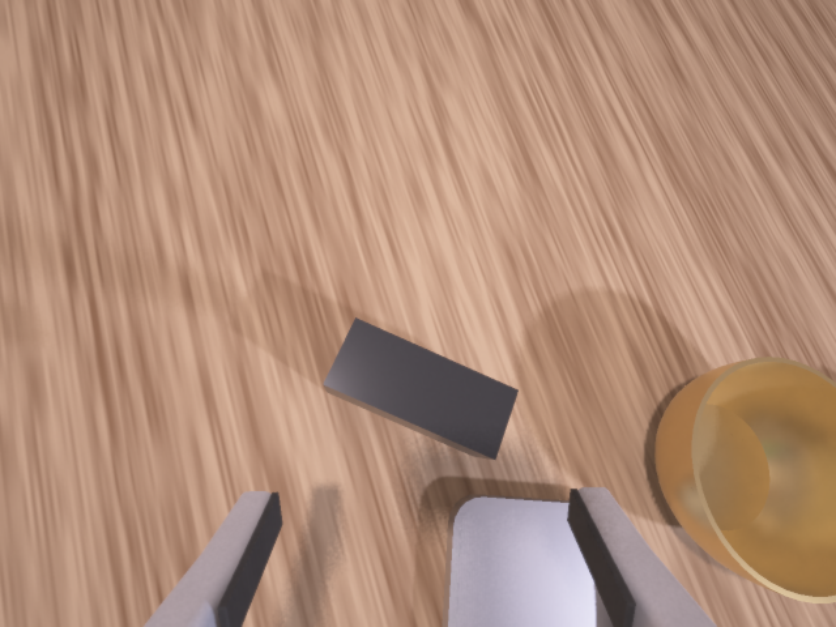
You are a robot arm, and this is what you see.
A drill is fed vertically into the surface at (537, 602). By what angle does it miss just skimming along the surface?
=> 90 degrees
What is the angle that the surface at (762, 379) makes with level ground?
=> 74 degrees
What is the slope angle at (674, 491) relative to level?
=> 80 degrees
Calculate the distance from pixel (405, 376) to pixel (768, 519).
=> 21.5 centimeters
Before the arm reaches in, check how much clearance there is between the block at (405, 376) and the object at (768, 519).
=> 7.7 centimeters
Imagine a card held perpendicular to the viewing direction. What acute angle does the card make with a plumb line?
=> 72 degrees
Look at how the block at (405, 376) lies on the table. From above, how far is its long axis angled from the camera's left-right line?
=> 23 degrees
